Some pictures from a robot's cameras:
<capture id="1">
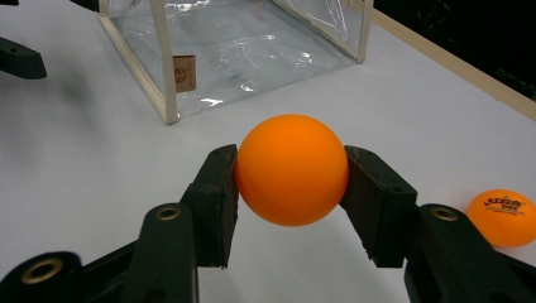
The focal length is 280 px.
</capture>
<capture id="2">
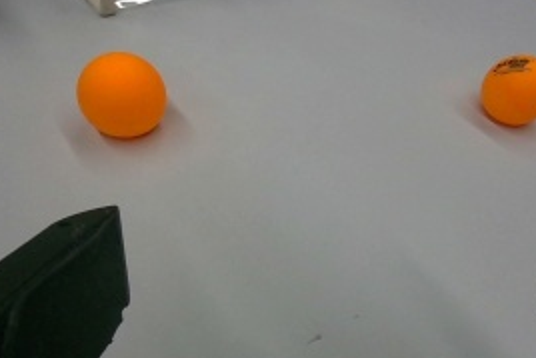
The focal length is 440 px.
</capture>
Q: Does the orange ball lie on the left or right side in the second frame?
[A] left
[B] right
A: A
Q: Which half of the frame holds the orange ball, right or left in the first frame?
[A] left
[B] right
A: B
